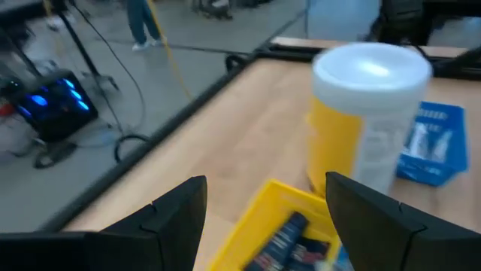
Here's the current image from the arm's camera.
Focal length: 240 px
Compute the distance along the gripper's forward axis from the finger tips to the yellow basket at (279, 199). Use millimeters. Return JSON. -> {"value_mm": 202}
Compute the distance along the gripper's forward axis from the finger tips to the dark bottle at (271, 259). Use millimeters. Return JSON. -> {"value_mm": 136}
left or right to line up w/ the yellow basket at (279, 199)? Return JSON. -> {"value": "right"}
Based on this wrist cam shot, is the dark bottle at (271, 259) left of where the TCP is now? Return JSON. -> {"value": false}
